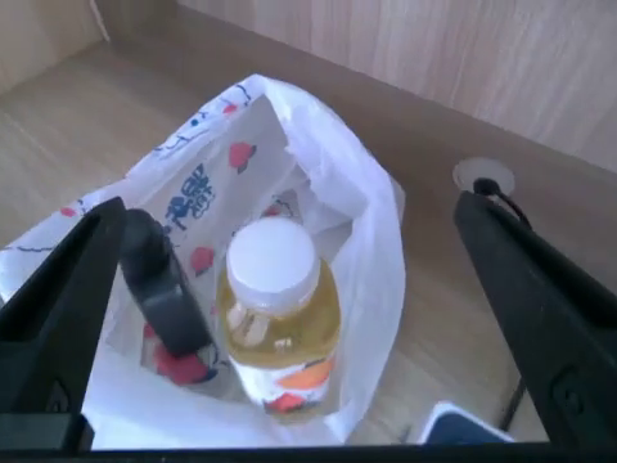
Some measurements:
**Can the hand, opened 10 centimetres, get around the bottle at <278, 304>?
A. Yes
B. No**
A.

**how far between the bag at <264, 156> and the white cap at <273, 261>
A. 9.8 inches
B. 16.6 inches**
A.

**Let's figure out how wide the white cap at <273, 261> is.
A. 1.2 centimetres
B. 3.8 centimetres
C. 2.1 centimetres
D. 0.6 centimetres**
B.

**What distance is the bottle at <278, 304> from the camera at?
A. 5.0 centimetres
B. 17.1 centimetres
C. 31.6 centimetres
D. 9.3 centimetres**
B.

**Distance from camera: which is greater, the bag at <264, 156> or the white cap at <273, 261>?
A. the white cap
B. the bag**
B.

